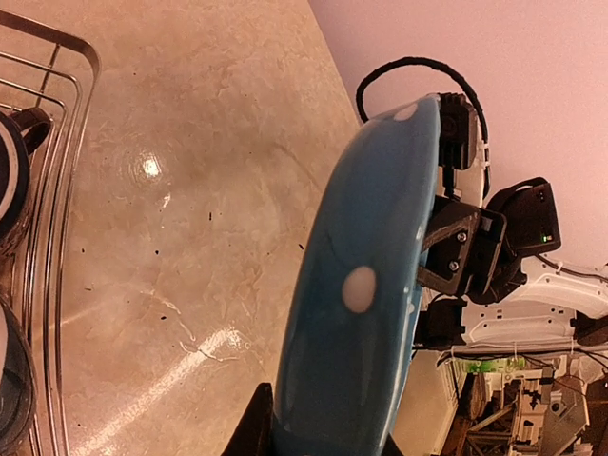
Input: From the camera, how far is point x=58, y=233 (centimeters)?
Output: Around 22.4 cm.
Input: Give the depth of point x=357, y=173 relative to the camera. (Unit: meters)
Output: Depth: 0.069 m.
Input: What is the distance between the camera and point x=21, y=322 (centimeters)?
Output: Looks like 18.8 cm.
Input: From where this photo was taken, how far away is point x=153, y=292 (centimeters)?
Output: I'd estimate 28.5 cm.
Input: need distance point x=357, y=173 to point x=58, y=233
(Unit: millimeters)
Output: Just about 263 mm.
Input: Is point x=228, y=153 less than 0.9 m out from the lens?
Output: Yes.
